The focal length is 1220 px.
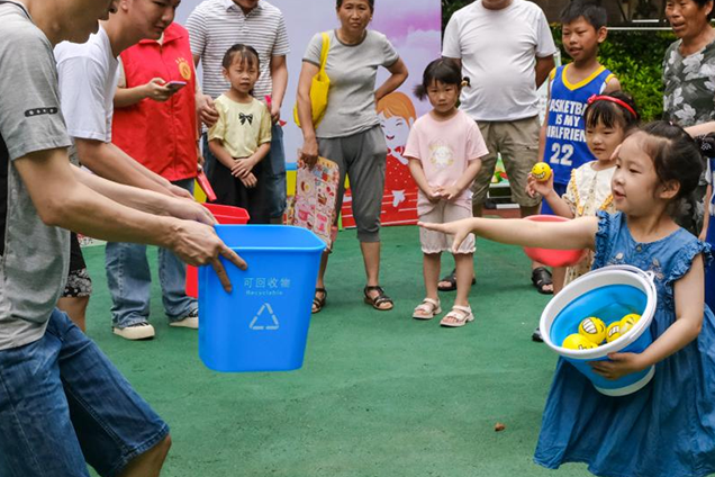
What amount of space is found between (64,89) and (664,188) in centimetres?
250

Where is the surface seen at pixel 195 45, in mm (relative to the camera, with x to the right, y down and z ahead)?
(-929, -1102, 7050)

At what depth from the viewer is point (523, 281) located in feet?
25.3

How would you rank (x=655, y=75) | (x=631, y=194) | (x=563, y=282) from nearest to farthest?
(x=631, y=194), (x=563, y=282), (x=655, y=75)

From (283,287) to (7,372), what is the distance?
37.0 inches

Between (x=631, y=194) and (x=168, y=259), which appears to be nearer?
(x=631, y=194)

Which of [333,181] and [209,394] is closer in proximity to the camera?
[209,394]

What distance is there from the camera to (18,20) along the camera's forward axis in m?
2.53

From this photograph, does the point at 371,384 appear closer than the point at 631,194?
No

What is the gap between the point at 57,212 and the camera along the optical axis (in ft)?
8.32

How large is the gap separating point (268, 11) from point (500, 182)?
3700mm

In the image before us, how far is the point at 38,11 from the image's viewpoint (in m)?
2.64

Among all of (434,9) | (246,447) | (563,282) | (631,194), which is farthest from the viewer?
(434,9)

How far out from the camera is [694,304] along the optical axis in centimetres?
325

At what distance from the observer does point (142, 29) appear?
13.8ft

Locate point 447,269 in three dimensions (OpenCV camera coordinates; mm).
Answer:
(597, 204, 8040)

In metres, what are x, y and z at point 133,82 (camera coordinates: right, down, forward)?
(-1.14, -0.79, 6.25)

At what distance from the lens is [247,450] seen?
15.8ft

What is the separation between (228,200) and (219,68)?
0.79 meters

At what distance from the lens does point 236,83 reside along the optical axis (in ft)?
22.5

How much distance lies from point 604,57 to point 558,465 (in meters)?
14.7

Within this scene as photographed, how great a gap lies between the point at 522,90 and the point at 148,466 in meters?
4.93

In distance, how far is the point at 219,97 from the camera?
6.99m
